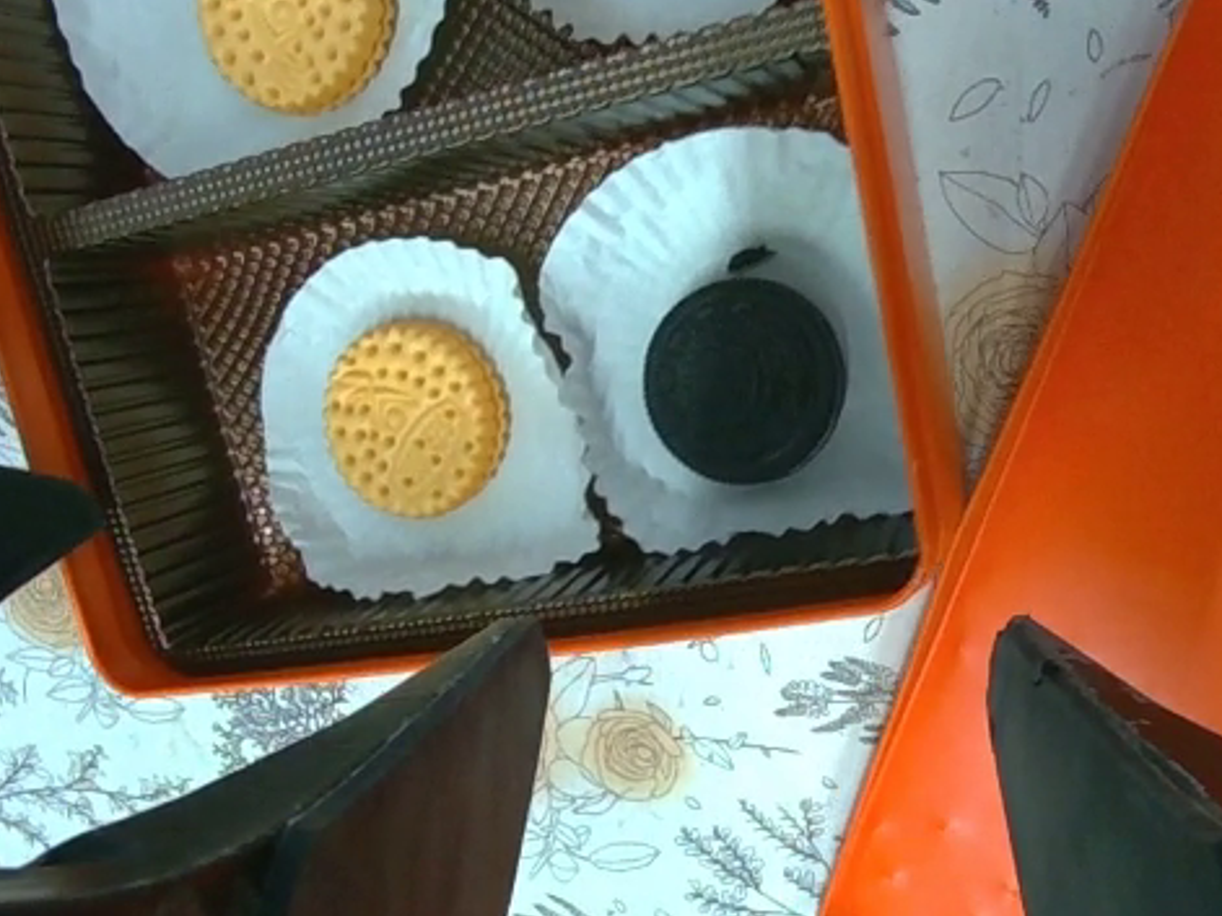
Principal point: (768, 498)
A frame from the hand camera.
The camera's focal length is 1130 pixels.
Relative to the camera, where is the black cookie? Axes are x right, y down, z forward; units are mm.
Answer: [-5, -27, 253]
